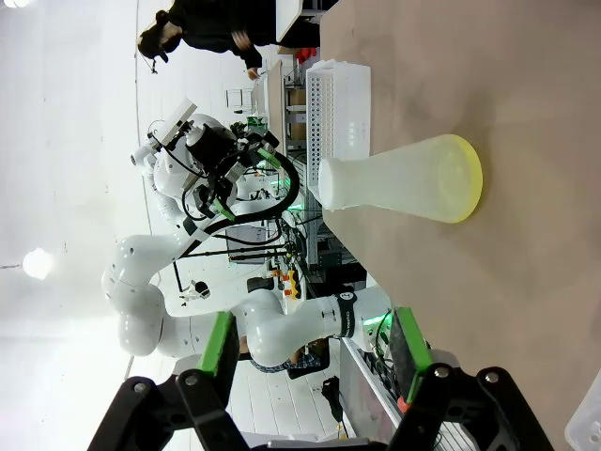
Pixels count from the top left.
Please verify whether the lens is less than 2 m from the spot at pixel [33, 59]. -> Nope.
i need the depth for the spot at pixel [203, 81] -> 3.86 m.
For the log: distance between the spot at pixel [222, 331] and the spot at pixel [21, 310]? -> 5.94 m.
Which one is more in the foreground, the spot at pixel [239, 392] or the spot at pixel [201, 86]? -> The spot at pixel [239, 392].
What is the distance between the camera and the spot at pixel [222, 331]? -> 0.12 m.
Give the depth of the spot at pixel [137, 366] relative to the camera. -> 3.40 m.
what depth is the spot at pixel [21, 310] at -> 3.91 m.
